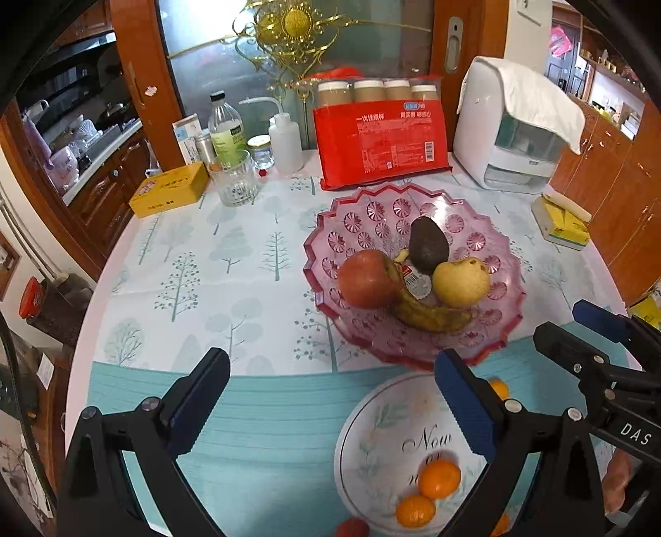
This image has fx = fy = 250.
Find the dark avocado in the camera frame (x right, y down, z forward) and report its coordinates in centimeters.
12.9, -4.6, 31.0
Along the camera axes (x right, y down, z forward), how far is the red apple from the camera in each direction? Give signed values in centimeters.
3.7, -0.1, 25.3
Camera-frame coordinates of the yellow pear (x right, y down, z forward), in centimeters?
14.8, 0.1, 25.8
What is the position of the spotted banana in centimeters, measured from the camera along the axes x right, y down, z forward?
11.0, 3.7, 25.9
